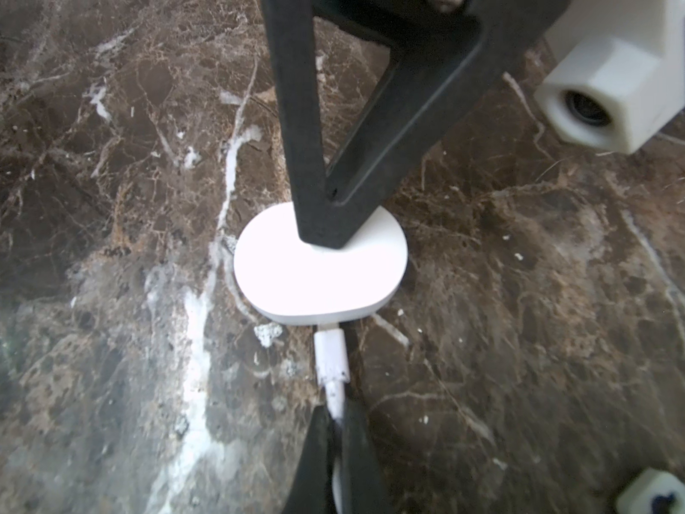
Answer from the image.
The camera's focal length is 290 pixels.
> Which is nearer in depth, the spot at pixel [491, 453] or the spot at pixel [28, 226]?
the spot at pixel [491, 453]
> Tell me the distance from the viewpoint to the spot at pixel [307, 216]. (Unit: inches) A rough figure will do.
around 3 in
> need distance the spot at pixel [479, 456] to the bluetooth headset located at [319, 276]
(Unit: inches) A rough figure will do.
around 3 in
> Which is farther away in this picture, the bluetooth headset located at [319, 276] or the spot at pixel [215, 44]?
the spot at pixel [215, 44]
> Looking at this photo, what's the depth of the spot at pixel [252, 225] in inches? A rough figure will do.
around 4 in
